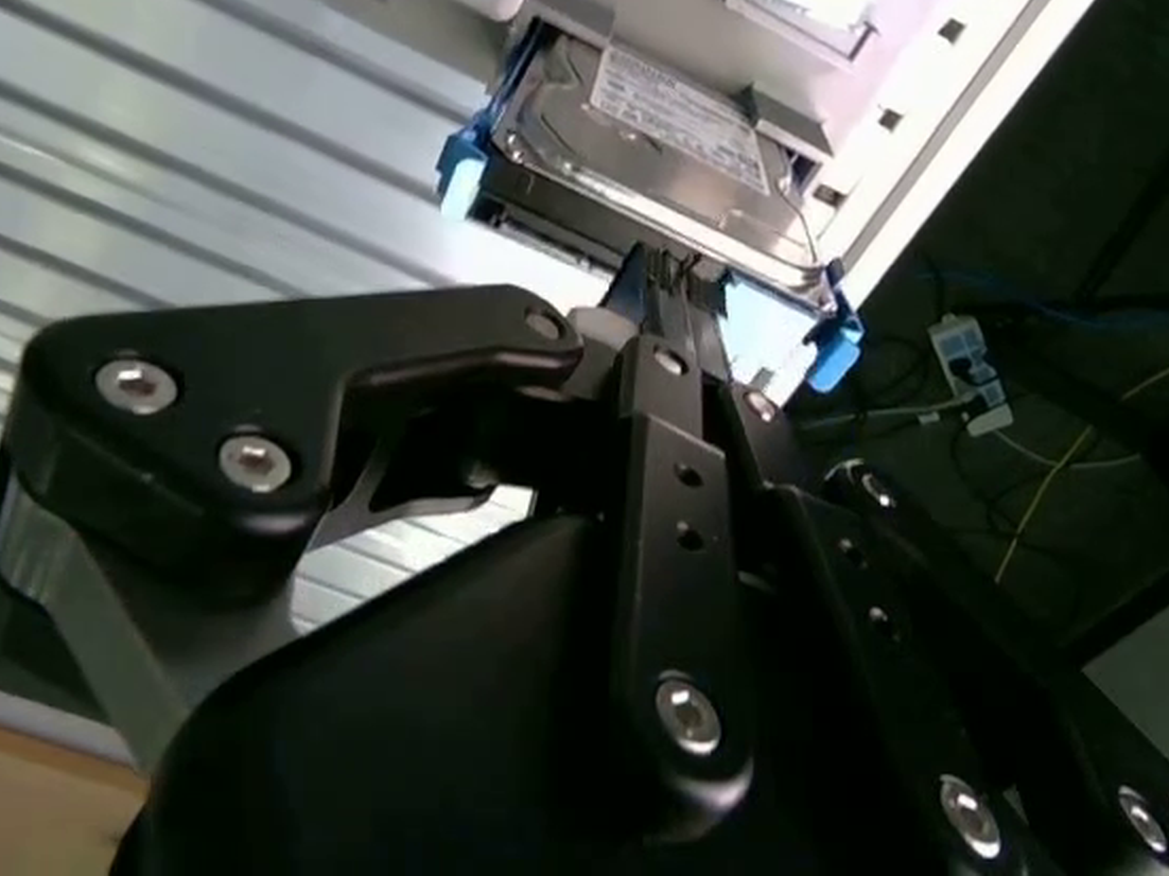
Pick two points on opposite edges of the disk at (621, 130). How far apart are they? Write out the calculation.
Real size: about 8.9 cm
Edges: (522, 81), (797, 218)
Apparent size = sqrt((797 - 522)^2 + (218 - 81)^2) = 307 px
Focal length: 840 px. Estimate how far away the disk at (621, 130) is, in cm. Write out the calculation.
Depth = focal length * real size / apparent size = 840 * 8.9 / 307 = 24.4 cm
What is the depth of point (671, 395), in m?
0.12
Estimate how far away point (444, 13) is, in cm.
32.8
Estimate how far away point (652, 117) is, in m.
0.26
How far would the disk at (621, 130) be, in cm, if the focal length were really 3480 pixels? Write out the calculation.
Depth = focal length * real size / apparent size = 3480 * 8.9 / 307 = 100.9 cm
